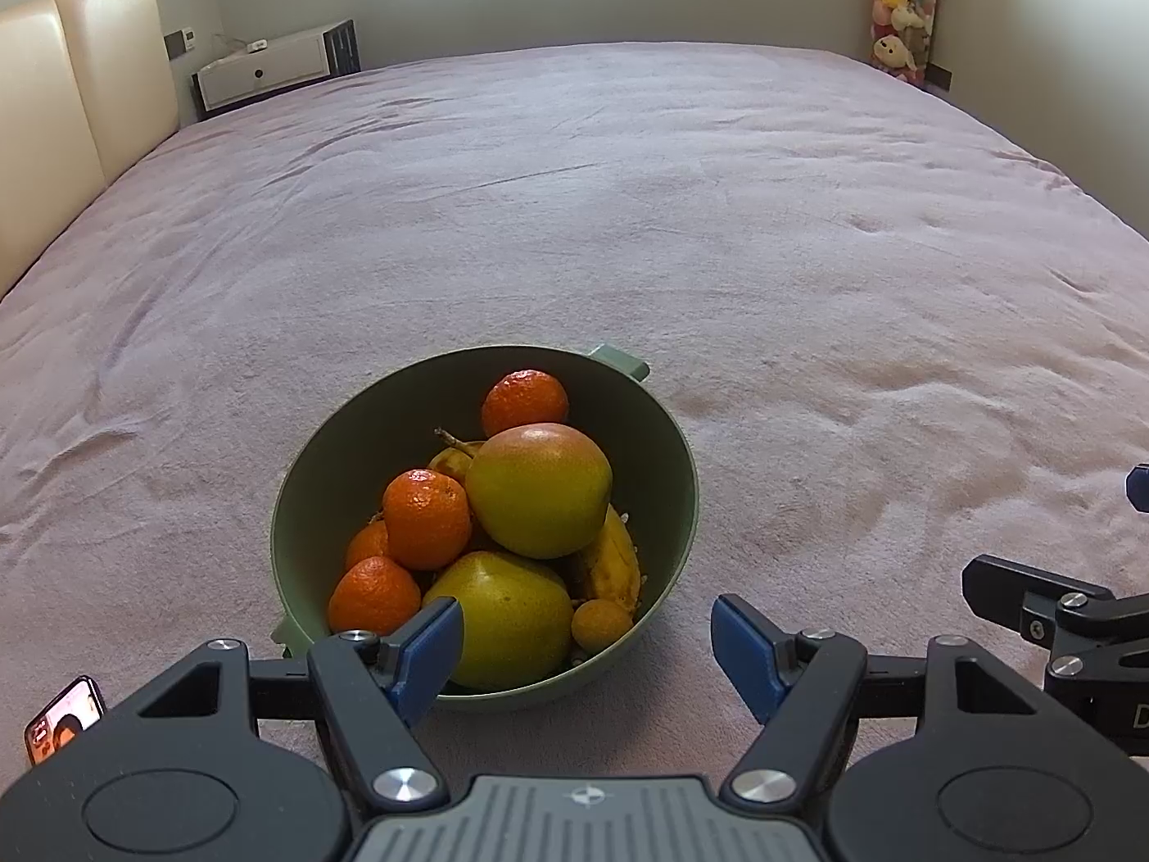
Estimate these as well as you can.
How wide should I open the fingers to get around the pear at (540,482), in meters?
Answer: 0.064 m
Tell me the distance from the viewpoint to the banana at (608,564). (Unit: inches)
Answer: 11.2 in
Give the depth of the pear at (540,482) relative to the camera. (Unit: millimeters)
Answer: 264 mm
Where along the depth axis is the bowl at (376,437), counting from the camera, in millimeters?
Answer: 318 mm
